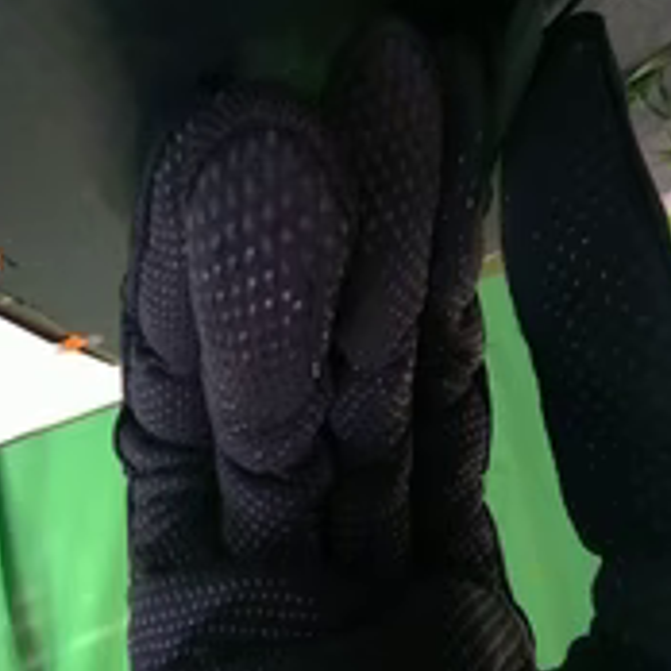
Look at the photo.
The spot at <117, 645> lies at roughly 111.6 centimeters from the camera.
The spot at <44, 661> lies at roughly 107.7 centimeters from the camera.
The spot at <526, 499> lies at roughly 129.5 centimeters from the camera.
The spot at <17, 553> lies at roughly 108.4 centimeters from the camera.
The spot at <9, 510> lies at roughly 108.9 centimeters from the camera.
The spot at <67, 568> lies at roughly 110.4 centimeters from the camera.
